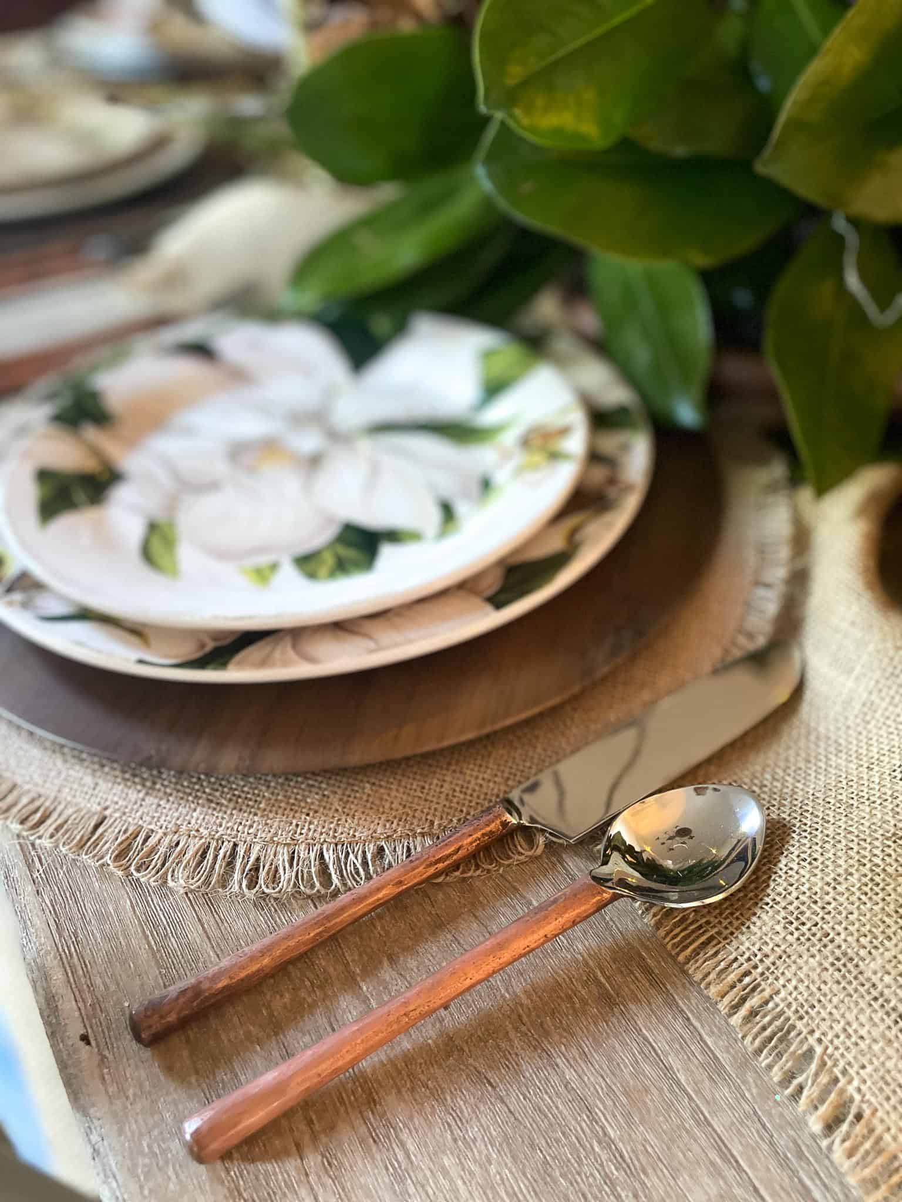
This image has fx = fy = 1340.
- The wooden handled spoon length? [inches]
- 7.2 in
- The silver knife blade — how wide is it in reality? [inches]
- 0.9 in
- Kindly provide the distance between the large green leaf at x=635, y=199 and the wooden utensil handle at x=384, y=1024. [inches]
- 11.3 in
